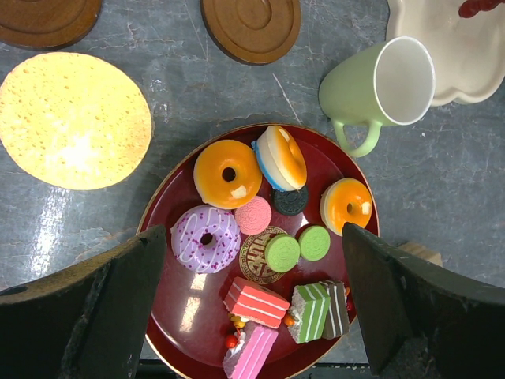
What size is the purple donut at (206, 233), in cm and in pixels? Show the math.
Actual span ≈ 6.6 cm
Edges: (171, 239), (240, 239)
Span in pixels = 240 − 171 = 69 px
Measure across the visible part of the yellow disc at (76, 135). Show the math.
Actual span ≈ 10.4 cm
Edges: (76, 53), (76, 189)
Span in pixels = 189 − 53 = 136 px
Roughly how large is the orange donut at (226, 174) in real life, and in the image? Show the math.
Actual span ≈ 6.7 cm
Edges: (216, 142), (237, 207)
Span in pixels = √((237 − 216)² + (207 − 142)²) = 68 px
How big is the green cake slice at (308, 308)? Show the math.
Actual span ≈ 7.3 cm
Edges: (299, 342), (315, 282)
Span in pixels = √((315 − 299)² + (342 − 282)²) = 62 px
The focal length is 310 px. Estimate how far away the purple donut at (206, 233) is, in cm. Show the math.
Distance = focal length × actual span / span in pixels = 310 × 6.6 / 69 = 29.7 cm
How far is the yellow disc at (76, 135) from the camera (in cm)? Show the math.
Distance = focal length × actual span / span in pixels = 310 × 10.4 / 136 = 23.7 cm
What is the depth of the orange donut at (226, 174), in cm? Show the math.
Distance = focal length × actual span / span in pixels = 310 × 6.7 / 68 = 30.5 cm
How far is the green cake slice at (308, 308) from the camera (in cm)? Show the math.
Distance = focal length × actual span / span in pixels = 310 × 7.3 / 62 = 36.5 cm
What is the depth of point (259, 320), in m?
0.338
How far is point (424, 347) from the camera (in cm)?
7.6
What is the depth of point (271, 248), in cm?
35.4
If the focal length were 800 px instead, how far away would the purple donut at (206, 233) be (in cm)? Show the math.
Distance = focal length × actual span / span in pixels = 800 × 6.6 / 69 = 76.5 cm
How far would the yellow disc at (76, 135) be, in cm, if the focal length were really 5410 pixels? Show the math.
Distance = focal length × actual span / span in pixels = 5410 × 10.4 / 136 = 413.7 cm
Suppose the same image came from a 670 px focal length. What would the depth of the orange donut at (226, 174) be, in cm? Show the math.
Distance = focal length × actual span / span in pixels = 670 × 6.7 / 68 = 66.0 cm
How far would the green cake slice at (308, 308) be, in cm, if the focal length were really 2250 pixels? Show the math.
Distance = focal length × actual span / span in pixels = 2250 × 7.3 / 62 = 264.9 cm
